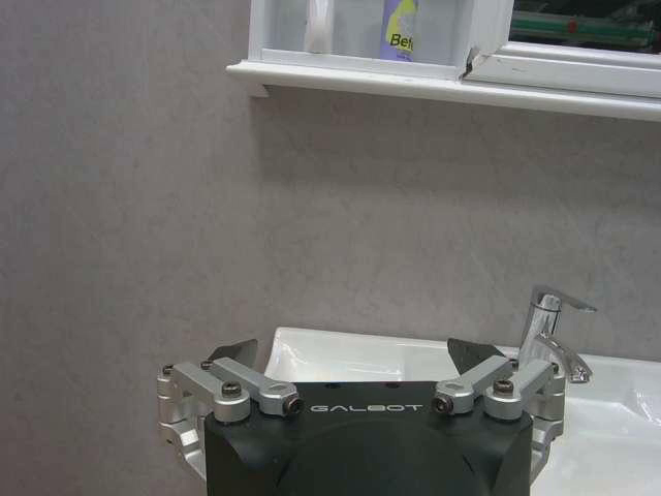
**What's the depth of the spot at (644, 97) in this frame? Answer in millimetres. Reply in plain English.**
The range from the camera to the spot at (644, 97) is 508mm.

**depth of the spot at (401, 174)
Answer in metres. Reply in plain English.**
From the viewpoint of this photo, the spot at (401, 174) is 0.634m away.

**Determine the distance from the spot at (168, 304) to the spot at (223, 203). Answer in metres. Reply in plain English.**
A string stretched from the spot at (168, 304) to the spot at (223, 203) would measure 0.196m.

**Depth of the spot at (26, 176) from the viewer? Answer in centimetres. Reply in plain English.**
In camera coordinates, the spot at (26, 176) has a depth of 64.9cm.

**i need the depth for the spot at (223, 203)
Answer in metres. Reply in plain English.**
In this image, the depth of the spot at (223, 203) is roughly 0.647m.

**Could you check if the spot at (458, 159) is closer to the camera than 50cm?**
no

